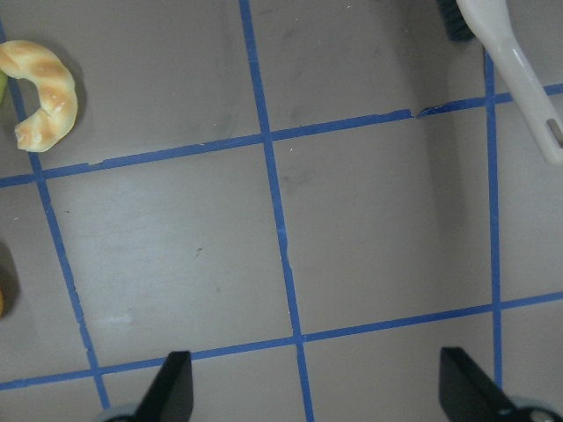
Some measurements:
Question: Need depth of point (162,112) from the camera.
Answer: 42cm

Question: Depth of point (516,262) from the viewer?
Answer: 47cm

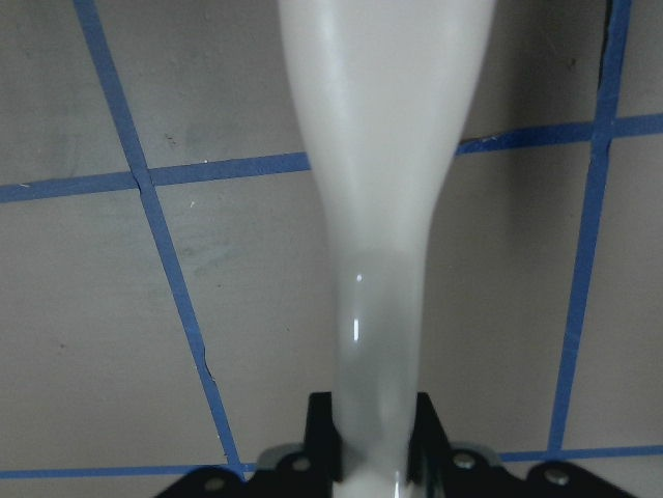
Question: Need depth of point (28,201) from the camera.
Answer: 27cm

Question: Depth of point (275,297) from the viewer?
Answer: 29cm

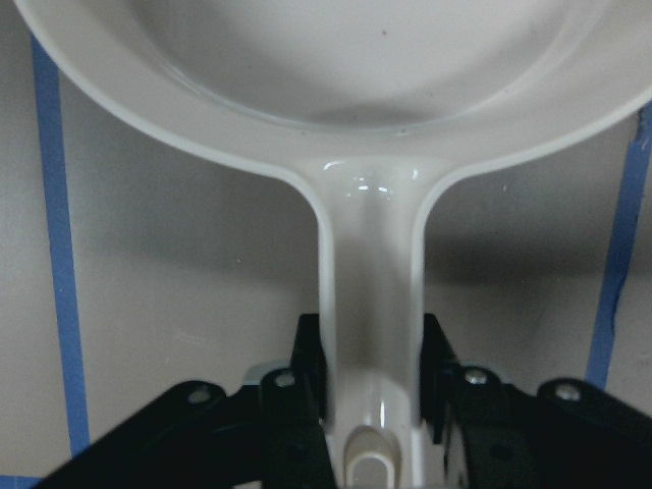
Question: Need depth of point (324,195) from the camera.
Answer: 14cm

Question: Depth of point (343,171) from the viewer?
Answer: 15cm

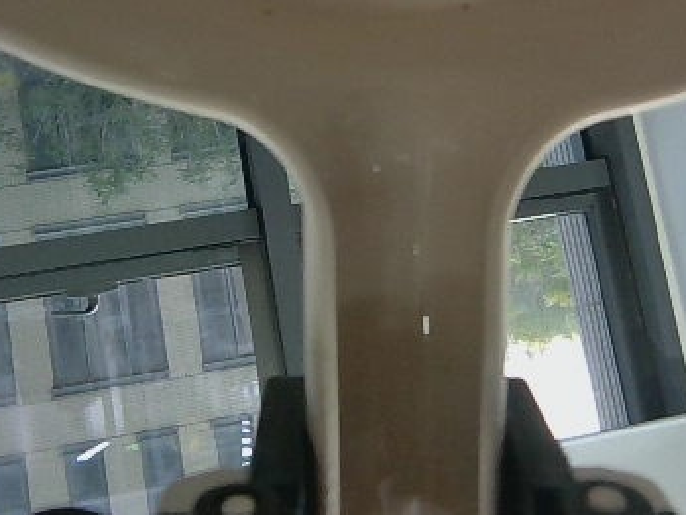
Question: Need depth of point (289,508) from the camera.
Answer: 11cm

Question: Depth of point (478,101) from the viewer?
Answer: 14cm

